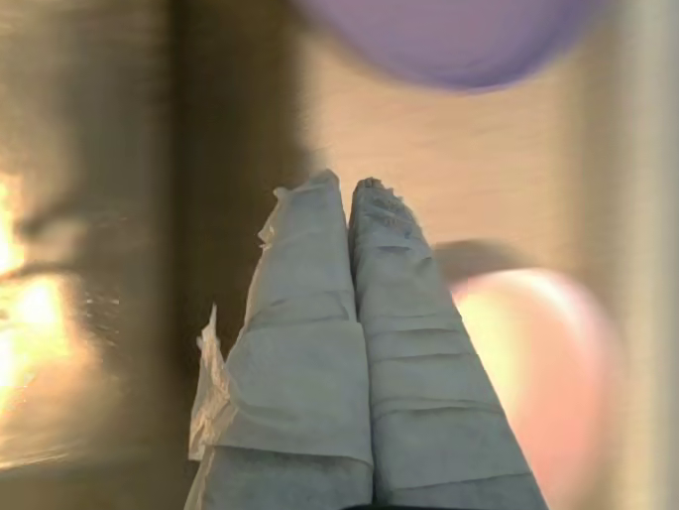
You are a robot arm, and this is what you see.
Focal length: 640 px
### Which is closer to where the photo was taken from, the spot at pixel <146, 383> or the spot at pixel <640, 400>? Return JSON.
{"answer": "spot at pixel <640, 400>"}

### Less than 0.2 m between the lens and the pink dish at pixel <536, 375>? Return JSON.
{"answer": false}

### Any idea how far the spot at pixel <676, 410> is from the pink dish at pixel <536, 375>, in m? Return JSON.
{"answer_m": 0.072}

